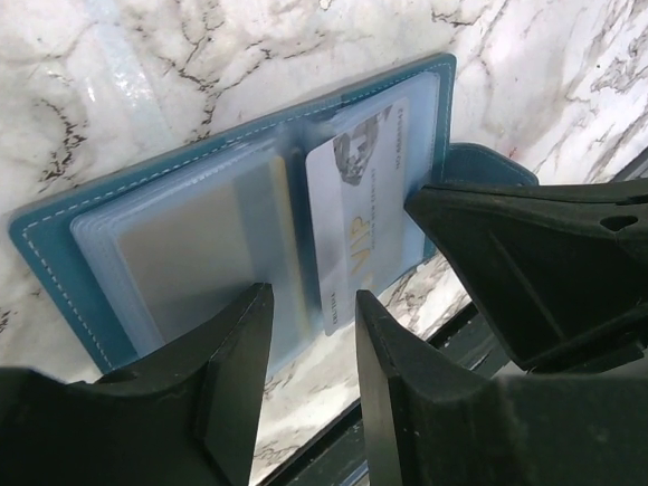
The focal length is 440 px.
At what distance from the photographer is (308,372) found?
217mm

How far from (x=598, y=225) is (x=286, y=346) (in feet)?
0.389

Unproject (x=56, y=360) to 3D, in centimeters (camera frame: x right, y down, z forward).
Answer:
(-7.8, 3.4, 12.8)

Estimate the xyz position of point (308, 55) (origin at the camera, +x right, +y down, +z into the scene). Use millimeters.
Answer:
(-5, -57, 134)

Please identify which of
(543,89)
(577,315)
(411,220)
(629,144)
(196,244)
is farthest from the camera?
(629,144)

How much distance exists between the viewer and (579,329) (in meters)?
0.148

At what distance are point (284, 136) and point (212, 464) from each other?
89 mm

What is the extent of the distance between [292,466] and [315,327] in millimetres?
134

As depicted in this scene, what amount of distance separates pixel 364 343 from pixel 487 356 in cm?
30.7

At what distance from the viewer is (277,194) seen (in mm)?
137

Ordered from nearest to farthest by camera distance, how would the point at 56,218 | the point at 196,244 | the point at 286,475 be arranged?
the point at 56,218
the point at 196,244
the point at 286,475

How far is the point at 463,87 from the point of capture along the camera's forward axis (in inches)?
7.43

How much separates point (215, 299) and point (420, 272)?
5.29 inches

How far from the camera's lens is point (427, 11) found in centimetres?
15.5

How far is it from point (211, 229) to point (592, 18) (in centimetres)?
23.5

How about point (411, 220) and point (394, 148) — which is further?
point (411, 220)

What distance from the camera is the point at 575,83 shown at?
9.95 inches

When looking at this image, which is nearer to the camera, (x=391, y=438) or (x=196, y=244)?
(x=391, y=438)

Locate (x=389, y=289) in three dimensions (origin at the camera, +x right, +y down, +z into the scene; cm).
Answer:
(3.4, 2.4, 22.8)

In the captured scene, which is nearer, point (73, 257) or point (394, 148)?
point (73, 257)

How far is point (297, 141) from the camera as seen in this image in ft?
0.439

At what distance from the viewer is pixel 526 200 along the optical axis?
156 millimetres

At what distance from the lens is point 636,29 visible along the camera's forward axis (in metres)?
0.271
